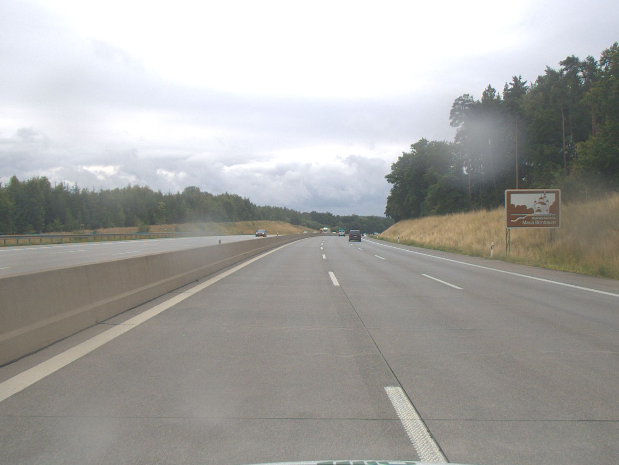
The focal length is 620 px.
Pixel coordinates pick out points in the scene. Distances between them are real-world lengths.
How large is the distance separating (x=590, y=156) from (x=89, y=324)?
58.1 metres

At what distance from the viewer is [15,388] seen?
19.7ft

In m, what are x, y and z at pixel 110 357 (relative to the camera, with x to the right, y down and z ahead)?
(-2.33, 1.40, 7.41)

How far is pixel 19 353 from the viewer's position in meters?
7.28

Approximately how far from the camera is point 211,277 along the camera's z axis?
19.7m

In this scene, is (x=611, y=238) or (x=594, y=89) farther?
(x=594, y=89)

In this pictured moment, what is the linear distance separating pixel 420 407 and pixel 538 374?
2.07 metres

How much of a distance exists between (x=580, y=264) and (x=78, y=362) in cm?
2582

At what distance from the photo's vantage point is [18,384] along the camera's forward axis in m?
6.18

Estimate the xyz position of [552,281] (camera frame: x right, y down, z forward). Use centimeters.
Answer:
(786, 151, 1992)

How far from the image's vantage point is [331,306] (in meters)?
12.7

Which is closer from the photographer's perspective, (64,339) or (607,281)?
(64,339)

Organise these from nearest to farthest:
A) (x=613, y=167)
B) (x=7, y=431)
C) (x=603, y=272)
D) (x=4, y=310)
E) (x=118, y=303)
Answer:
(x=7, y=431), (x=4, y=310), (x=118, y=303), (x=603, y=272), (x=613, y=167)

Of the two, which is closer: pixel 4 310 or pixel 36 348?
pixel 4 310

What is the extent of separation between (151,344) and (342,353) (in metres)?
2.57

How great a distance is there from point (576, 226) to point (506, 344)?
33499 mm

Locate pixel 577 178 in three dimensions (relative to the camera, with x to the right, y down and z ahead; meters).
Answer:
(30.88, -5.98, 70.73)

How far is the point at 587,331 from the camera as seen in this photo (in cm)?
987

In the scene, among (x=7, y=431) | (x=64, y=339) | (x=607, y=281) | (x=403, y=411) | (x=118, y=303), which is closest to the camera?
(x=7, y=431)

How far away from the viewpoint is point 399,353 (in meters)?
7.91

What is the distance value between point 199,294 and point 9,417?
9.49 metres

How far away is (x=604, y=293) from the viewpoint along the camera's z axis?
1657 centimetres

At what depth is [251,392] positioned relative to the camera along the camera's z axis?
5.88m
